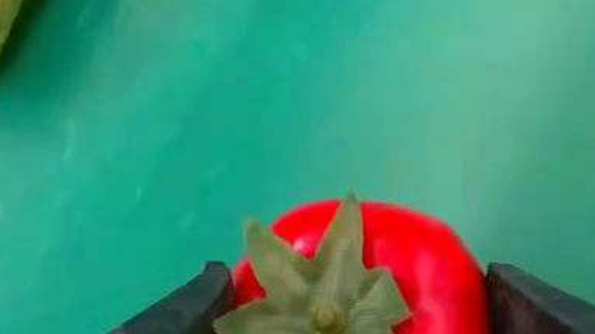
Question: Please report the distance between the lens and the surface at <339, 323>. [cm]
Answer: 8.4

Question: How far away from the viewer does the surface at <374, 105> sit in cm?
Answer: 18.8

Question: Estimate the distance that separates the surface at <399, 133> and the surface at <21, 24>. [cm]
Answer: 15.6

Question: how far away is the surface at <63, 149> from the surface at <542, 216>
[cm]
Answer: 17.4

Question: How far off is the surface at <374, 105> from the surface at <339, 323> in cm?
Answer: 11.7

Question: The surface at <399, 133> is how far from the camera in cm?
Answer: 18.4

